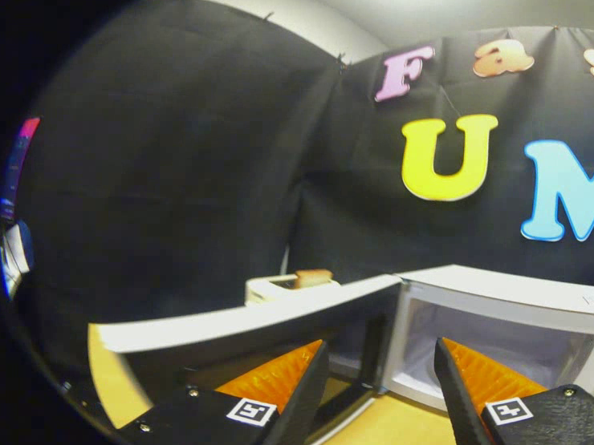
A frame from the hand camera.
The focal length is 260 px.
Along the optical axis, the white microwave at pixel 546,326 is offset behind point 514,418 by 117 mm.
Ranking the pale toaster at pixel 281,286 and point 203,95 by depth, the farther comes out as point 203,95.
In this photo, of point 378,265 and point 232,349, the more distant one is point 378,265.
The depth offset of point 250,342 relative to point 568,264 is -160 mm.
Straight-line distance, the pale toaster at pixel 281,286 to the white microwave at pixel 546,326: 474 mm.
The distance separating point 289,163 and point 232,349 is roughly 968 mm.
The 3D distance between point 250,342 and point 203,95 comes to 955 mm.
